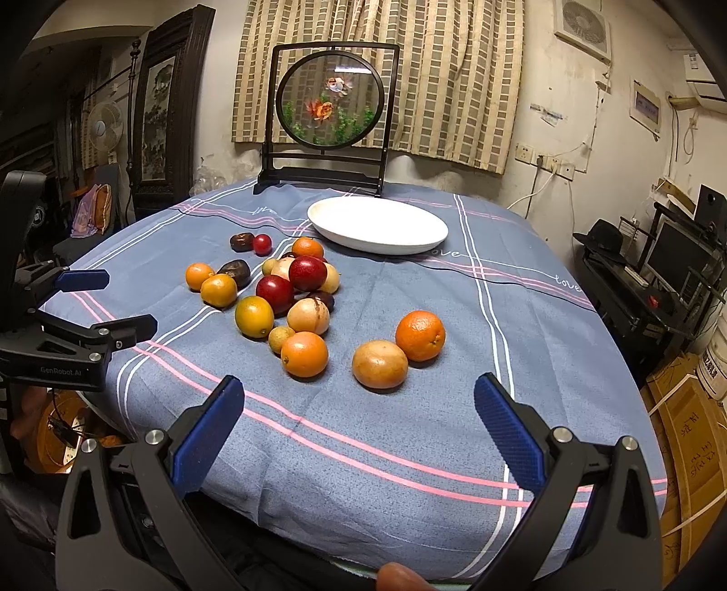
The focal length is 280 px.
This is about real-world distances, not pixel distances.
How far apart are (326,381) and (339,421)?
0.161 feet

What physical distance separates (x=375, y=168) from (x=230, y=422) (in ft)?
4.616

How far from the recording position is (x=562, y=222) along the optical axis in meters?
1.148

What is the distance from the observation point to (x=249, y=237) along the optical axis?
41.2 cm

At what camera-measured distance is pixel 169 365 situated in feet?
0.626

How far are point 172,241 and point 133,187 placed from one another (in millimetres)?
1850

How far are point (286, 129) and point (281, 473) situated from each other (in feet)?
2.631

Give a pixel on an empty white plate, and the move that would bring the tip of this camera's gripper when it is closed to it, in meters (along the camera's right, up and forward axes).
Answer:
(377,225), offset (0.032, 0.176, 0.404)

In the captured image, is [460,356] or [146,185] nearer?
[460,356]

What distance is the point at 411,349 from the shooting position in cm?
23.8

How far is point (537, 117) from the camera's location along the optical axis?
941 millimetres

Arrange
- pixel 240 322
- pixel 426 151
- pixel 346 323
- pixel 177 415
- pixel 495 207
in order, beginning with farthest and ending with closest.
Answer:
pixel 426 151
pixel 495 207
pixel 346 323
pixel 240 322
pixel 177 415

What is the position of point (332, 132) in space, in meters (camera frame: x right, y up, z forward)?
(-0.075, 0.449, 0.671)

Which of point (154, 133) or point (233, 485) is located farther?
point (154, 133)

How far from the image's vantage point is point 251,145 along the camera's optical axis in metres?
1.381

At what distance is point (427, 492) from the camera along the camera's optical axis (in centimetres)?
13.9

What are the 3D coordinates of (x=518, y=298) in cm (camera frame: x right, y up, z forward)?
(22.8, -0.2, 35.7)

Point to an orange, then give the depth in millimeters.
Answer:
(420, 335), 234 millimeters

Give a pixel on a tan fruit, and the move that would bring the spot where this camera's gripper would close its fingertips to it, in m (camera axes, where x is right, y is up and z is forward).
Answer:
(379,364), offset (0.014, -0.016, 0.084)

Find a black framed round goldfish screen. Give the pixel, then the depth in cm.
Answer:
(329,107), 62.8 cm

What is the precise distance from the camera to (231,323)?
0.266m
